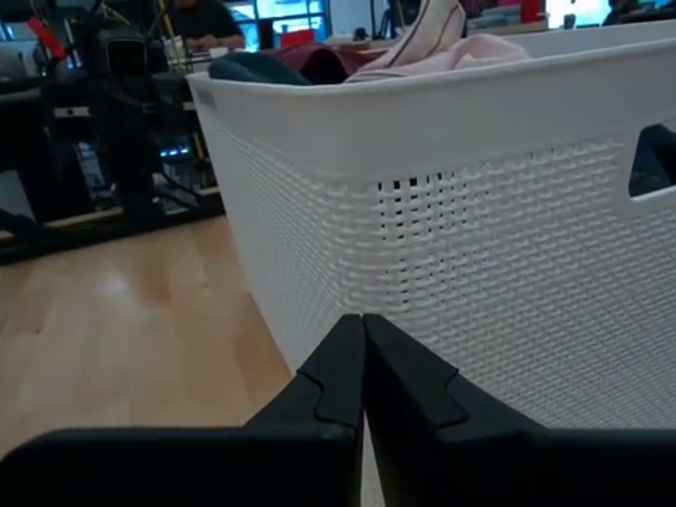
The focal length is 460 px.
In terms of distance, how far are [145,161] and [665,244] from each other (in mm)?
643

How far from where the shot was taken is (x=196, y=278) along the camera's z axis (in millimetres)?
533

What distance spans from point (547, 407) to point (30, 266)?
671 millimetres

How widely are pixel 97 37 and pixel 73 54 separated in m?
0.043

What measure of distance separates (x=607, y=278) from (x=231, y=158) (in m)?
0.207

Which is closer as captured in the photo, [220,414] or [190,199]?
[220,414]

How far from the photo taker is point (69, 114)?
0.486 metres

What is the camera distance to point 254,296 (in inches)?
16.76

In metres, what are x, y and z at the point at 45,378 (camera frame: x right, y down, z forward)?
(-0.253, 0.108, 0.379)

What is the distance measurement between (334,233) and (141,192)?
24.35 inches

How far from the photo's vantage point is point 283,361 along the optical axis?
1.225ft

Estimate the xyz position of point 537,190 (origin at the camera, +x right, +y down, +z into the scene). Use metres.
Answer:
(0.066, -0.021, 0.155)

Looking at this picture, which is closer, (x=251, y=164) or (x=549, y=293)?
(x=549, y=293)

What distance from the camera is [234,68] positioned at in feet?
0.885

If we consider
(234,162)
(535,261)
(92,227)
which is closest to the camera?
(535,261)

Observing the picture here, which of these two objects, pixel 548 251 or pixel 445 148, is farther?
pixel 548 251

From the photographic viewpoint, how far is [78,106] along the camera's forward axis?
1.612 feet

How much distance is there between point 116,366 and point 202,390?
96 millimetres

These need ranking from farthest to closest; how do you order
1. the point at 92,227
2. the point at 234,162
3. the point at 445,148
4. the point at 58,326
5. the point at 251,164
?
the point at 92,227 → the point at 58,326 → the point at 234,162 → the point at 251,164 → the point at 445,148

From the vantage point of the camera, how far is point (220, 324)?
1.419 ft

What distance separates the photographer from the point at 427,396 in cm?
6.6

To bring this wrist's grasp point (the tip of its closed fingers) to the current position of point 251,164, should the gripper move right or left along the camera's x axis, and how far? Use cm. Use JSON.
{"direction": "left", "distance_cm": 4.9}

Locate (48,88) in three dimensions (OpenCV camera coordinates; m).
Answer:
(-0.307, -0.176, 0.466)

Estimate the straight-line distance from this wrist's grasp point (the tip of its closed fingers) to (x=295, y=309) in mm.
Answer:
142

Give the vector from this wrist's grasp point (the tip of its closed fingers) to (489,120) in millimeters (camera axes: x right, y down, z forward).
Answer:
(39, -58, 27)

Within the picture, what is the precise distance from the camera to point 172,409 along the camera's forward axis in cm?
33.2

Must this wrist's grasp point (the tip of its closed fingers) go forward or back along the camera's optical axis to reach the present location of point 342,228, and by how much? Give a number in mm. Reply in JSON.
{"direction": "forward", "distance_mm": 35}
